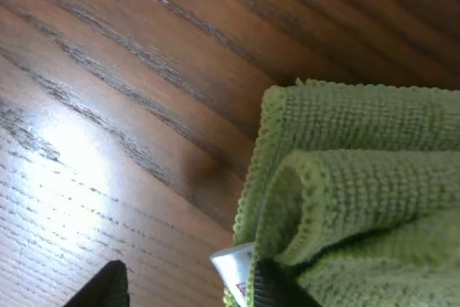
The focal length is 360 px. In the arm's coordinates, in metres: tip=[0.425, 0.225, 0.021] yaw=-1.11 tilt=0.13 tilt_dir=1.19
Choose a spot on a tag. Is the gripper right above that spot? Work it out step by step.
Tag: pixel (232, 257)
Where the gripper would land: (193, 232)
Error right in the picture ~ 0.012 m
Error up in the picture ~ 0.004 m
Picture right, in the arm's axes = (cos(yaw), sin(yaw)) = (cos(-1.11), sin(-1.11)) = (0.445, -0.896)
Picture up, in the arm's axes = (-sin(yaw), cos(yaw)) = (0.896, 0.445)
Move = error right * picture right + error up * picture up = 0.012 * (0.445, -0.896) + 0.004 * (0.896, 0.445) = (0.009, -0.009) m
Goal = tip + move = (0.425, 0.225) + (0.009, -0.009) = (0.434, 0.216) m
Length of the move = sqrt(0.009**2 + (-0.009)**2) = 0.013 m
Lined up (within 0.02 m)? 0.013 < 0.02, so yes
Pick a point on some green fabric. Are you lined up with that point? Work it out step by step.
Green fabric: pixel (402, 167)
Where the gripper would land: (193, 232)
Error right in the picture ~ 0.050 m
Error up in the picture ~ 0.034 m
Picture right, in the arm's axes = (cos(yaw), sin(yaw)) = (cos(-1.11), sin(-1.11)) = (0.445, -0.896)
Picture up, in the arm's axes = (-sin(yaw), cos(yaw)) = (0.896, 0.445)
Move = error right * picture right + error up * picture up = 0.050 * (0.445, -0.896) + 0.034 * (0.896, 0.445) = (0.053, -0.030) m
Goal = tip + move = (0.425, 0.225) + (0.053, -0.030) = (0.478, 0.195) m
Length of the move = sqrt(0.053**2 + (-0.030)**2) = 0.061 m
Lined up (within 0.02 m)? 0.061 >= 0.02, so no
